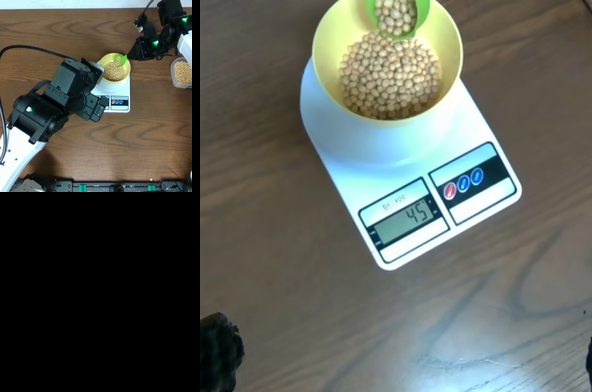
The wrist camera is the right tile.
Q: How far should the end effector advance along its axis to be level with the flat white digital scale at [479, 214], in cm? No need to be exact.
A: ~24cm
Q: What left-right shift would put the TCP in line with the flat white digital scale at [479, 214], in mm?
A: Right: 56mm
